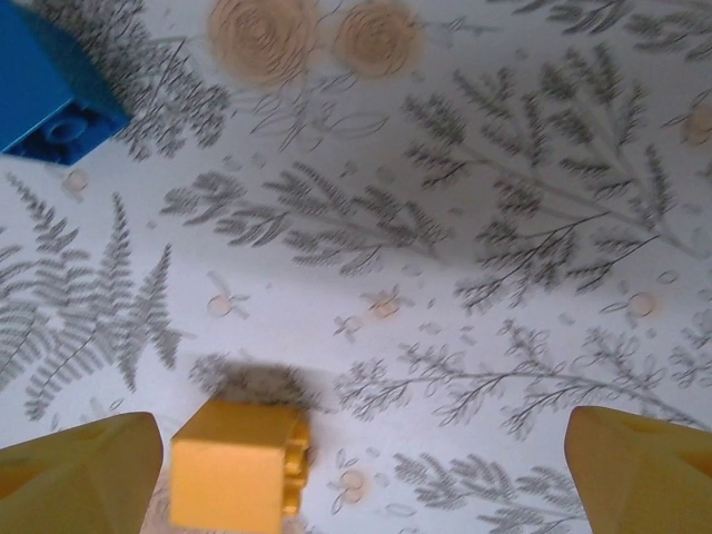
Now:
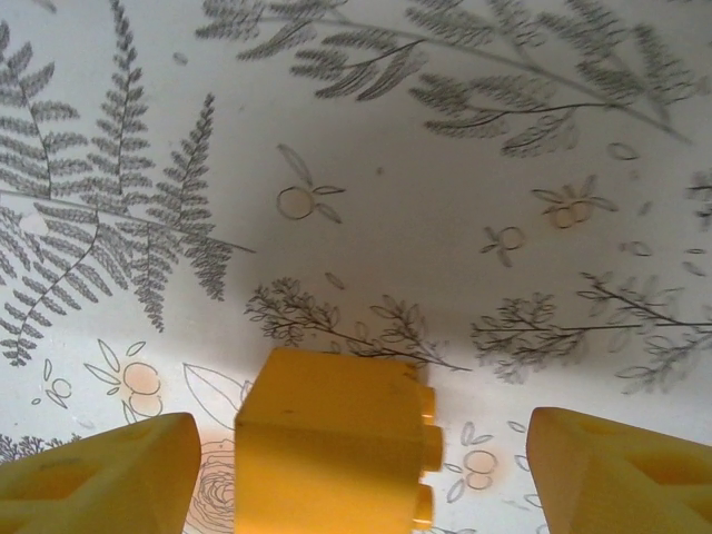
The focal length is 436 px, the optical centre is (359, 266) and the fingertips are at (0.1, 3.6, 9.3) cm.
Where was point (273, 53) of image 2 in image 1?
[204, 221]
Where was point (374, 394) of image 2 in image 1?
[262, 426]
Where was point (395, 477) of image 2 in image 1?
[267, 476]
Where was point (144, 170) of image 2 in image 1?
[127, 288]
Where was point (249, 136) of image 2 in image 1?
[191, 267]
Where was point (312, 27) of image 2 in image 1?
[226, 207]
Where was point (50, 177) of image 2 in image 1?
[68, 294]
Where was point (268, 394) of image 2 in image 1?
[195, 426]
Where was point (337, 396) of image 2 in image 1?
[238, 427]
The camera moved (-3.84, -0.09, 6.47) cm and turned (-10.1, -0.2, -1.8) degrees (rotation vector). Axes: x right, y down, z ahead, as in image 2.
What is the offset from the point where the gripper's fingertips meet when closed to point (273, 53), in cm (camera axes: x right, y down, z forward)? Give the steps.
Same point in image 1: (204, 221)
Lens distortion: small
With the camera's turn undone = (204, 221) rotated by (10.1, 0.2, 1.8) degrees = (203, 136)
Parallax in y = 136 - 53 = 83 px
Pixels from centre = 136 - 266 = -130 px
Depth = (focal length * move down - pixels from centre * move ahead) / parallax = (436 * (-0.09) - (-130) * 6.47) / 83 = (-39.24 - (-841.1)) / 83 = 801.86 / 83 = 9.7 cm
Right of the camera = (x - centre x) * depth / focal length = (273 - 359) * 9.7 / 436 = -1.9 cm
Down from the camera = (y - centre y) * depth / focal length = (53 - 266) * 9.7 / 436 = -4.7 cm
Offset = (right, down, depth) - fingertips = (-1.9, -4.7, 9.7) - (0.1, 3.6, 9.3) = (-2.0, -8.3, 0.4) cm
Would closing now pinch that exact spot? no
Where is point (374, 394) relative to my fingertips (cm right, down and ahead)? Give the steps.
Same point in image 1: (262, 426)
Lens distortion: small
With the camera's turn undone = (262, 426) rotated by (10.1, 0.2, 1.8) degrees = (264, 340)
Parallax in x = 264 - 374 = -110 px
Pixels from centre = 264 - 359 = -95 px
Depth = (focal length * move right - pixels from centre * move ahead) / parallax = (436 * (-3.84) - (-95) * 6.47) / (-110) = (-1674.24 - (-614.65)) / (-110) = -1059.59 / (-110) = 9.6 cm
Right of the camera = (x - centre x) * depth / focal length = (374 - 359) * 9.6 / 436 = 0.3 cm
Down from the camera = (y - centre y) * depth / focal length = (394 - 266) * 9.6 / 436 = 2.8 cm
Offset = (right, down, depth) - fingertips = (0.3, 2.8, 9.6) - (0.1, 3.6, 9.3) = (0.2, -0.8, 0.3) cm
Would closing now pinch that exact spot? maybe
